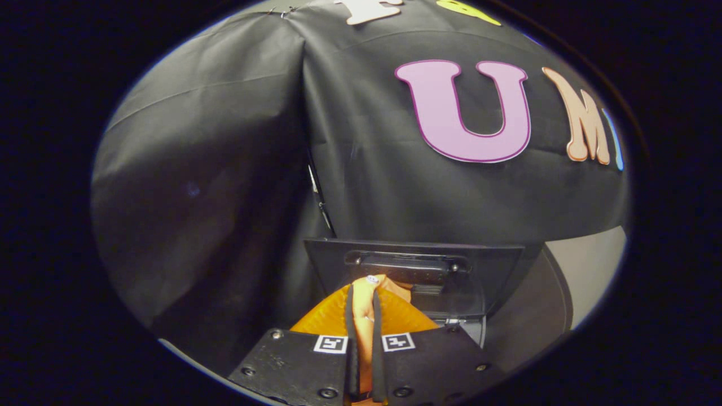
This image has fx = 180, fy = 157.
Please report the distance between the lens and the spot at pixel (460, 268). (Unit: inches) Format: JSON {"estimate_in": 8.4}
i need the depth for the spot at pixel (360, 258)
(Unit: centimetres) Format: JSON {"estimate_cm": 26.1}
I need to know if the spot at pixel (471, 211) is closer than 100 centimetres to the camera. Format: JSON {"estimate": true}
